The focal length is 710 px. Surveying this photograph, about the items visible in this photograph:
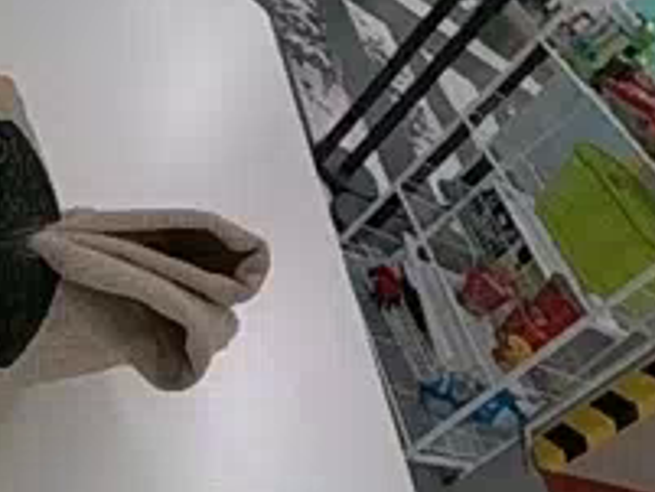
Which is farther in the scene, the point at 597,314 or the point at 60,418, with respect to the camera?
the point at 597,314

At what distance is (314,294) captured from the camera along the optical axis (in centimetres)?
57.0

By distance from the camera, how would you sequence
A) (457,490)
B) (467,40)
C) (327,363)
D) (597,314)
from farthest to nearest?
1. (467,40)
2. (457,490)
3. (597,314)
4. (327,363)

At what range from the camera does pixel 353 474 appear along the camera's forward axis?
0.460 meters

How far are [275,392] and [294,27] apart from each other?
339.0 cm

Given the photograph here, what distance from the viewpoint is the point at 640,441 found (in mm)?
2279

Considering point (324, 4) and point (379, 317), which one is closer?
point (379, 317)

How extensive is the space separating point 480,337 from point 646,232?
0.449m

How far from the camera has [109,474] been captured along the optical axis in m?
0.351

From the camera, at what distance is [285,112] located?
0.768 metres

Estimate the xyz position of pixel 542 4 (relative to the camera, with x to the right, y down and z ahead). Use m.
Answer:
(2.797, -3.152, 9.299)

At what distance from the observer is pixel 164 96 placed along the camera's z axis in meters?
0.635

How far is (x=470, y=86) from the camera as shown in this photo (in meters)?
5.098

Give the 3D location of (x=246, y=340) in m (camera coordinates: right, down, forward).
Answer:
(-0.056, 0.065, 0.483)

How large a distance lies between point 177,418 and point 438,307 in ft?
5.778

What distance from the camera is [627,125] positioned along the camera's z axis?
158.8 cm

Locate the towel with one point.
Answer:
(148, 281)

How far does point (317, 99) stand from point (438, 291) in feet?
4.424
